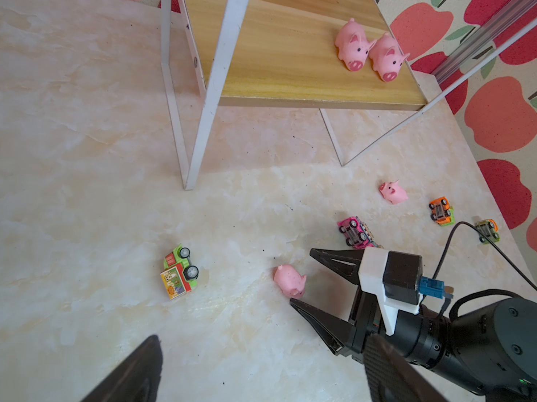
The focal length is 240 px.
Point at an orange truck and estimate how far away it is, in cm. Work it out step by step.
Location: (441, 211)
Edges: (438, 198), (444, 225)
Apparent size = sqrt((444 - 438)^2 + (225 - 198)^2) = 28 px
Real size: about 5.2 cm
Distance from the camera = focal length * real size / apparent size = 240 * 5.2 / 28 = 44.6 cm
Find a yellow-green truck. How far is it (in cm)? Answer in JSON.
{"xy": [487, 229], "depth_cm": 52.2}
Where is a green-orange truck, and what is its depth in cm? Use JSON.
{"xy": [180, 272], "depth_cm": 26.4}
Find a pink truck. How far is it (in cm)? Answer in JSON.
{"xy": [356, 231], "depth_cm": 37.9}
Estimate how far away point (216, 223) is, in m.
0.327
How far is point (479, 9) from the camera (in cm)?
59.5
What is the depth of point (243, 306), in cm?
30.2
